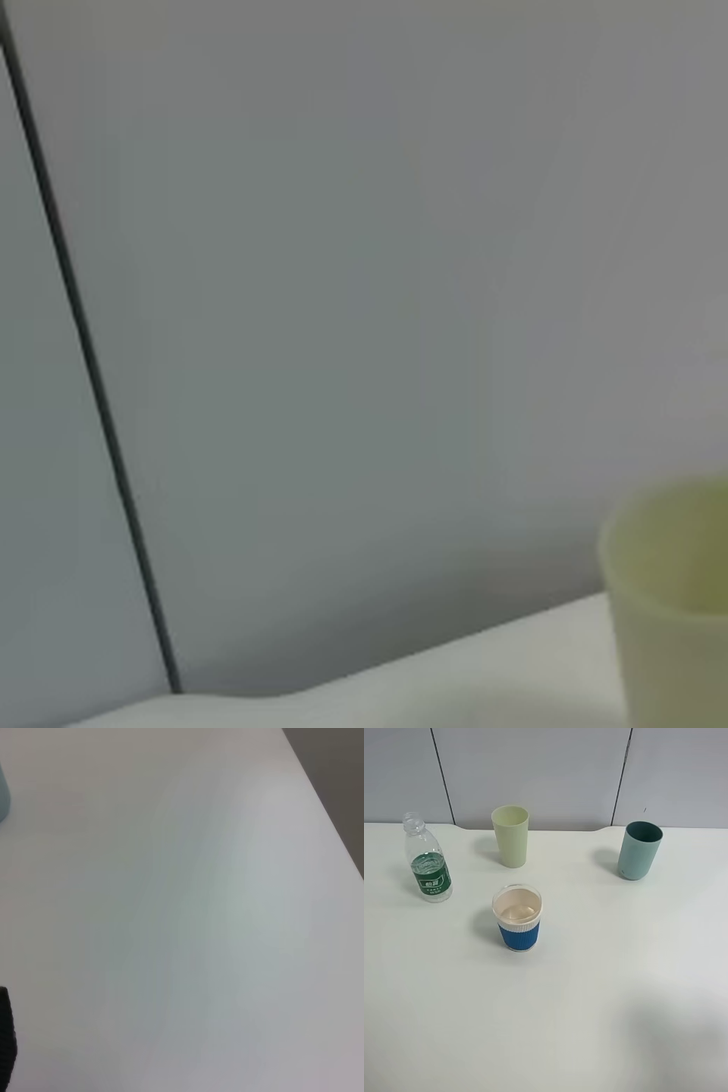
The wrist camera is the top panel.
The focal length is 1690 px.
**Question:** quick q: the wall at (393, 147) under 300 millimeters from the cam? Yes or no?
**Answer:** No

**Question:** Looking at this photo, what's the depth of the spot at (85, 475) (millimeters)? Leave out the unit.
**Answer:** 576

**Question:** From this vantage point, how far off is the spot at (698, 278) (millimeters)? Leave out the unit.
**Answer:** 628

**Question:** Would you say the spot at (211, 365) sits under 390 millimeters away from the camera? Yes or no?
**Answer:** No

